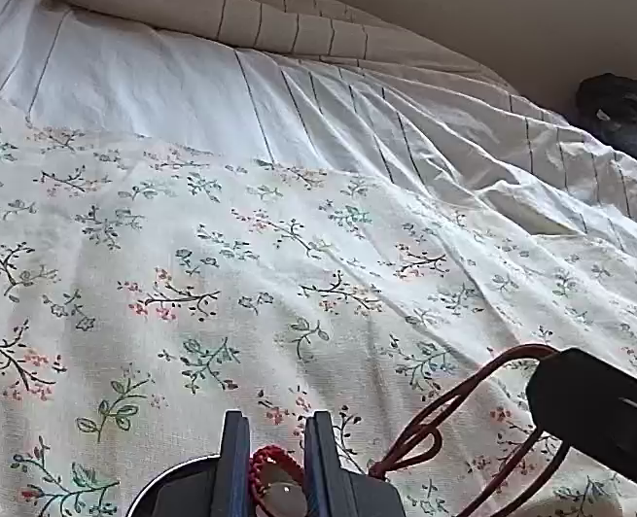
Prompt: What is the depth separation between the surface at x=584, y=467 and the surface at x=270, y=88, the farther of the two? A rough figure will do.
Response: Approximately 414 millimeters.

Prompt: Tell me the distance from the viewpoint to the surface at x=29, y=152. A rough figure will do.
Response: Approximately 445 millimeters.

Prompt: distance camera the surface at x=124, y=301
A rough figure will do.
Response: Approximately 311 millimeters.

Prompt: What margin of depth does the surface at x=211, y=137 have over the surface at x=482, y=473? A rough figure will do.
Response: Approximately 271 millimeters.

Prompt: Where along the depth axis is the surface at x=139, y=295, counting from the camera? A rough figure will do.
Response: Approximately 320 millimeters.

